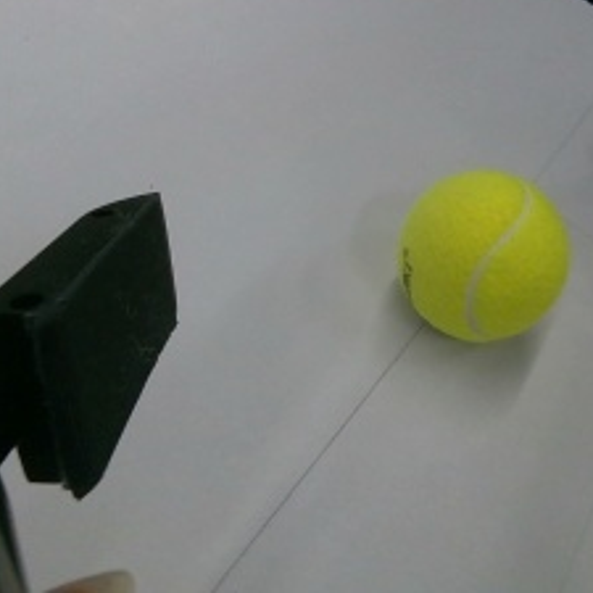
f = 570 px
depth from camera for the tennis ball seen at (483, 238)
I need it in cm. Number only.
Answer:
19.8
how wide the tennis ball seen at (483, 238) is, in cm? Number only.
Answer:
6.1
